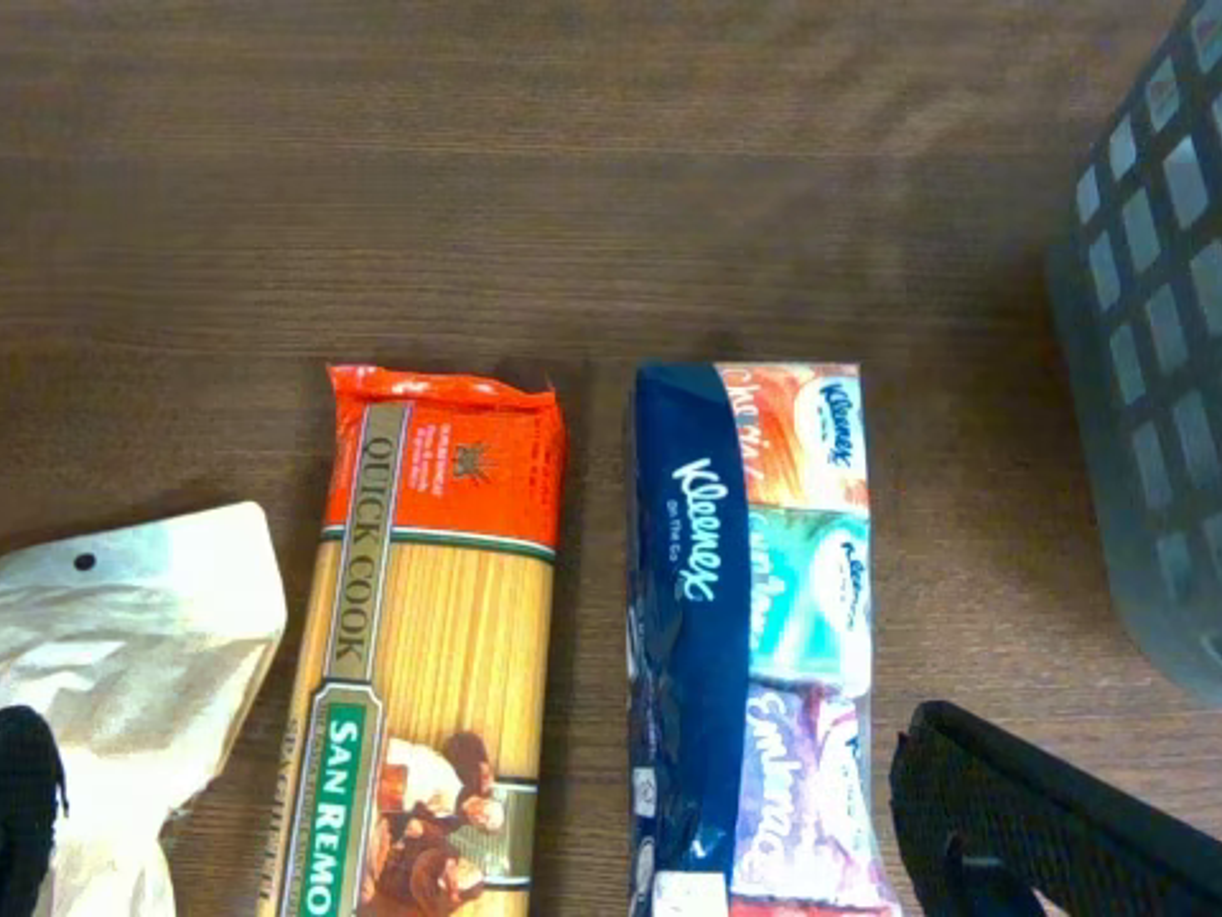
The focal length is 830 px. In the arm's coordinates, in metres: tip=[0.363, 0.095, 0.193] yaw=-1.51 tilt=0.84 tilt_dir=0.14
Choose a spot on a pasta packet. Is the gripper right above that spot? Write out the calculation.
Pasta packet: at (416, 709)
Spot straight below the gripper: (542, 780)
Offset right in the picture: about -0.039 m
Offset up in the picture: about 0.020 m
Picture right, in the arm's axes = (cos(yaw), sin(yaw)) = (cos(-1.51), sin(-1.51)) = (0.061, -0.998)
Picture up, in the arm's axes = (-sin(yaw), cos(yaw)) = (0.998, 0.061)
Move = offset right * picture right + offset up * picture up = -0.039 * (0.061, -0.998) + 0.020 * (0.998, 0.061) = (0.018, 0.040) m
Goal = tip + move = (0.363, 0.095) + (0.018, 0.040) = (0.381, 0.135) m
Length of the move = sqrt(0.018^2 + 0.040^2) = 0.044 m
Lined up (within 0.02 m)? 0.044 >= 0.02, so no
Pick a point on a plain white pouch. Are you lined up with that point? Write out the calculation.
Plain white pouch: at (110, 627)
Spot straight below the gripper: (542, 780)
Offset right in the picture: about -0.150 m
Offset up in the picture: about 0.048 m
Picture right, in the arm's axes = (cos(yaw), sin(yaw)) = (cos(-1.51), sin(-1.51)) = (0.061, -0.998)
Picture up, in the arm's axes = (-sin(yaw), cos(yaw)) = (0.998, 0.061)
Move = offset right * picture right + offset up * picture up = -0.150 * (0.061, -0.998) + 0.048 * (0.998, 0.061) = (0.039, 0.153) m
Goal = tip + move = (0.363, 0.095) + (0.039, 0.153) = (0.402, 0.248) m
Length of the move = sqrt(0.039^2 + 0.153^2) = 0.158 m
Lined up (within 0.02 m)? 0.158 >= 0.02, so no
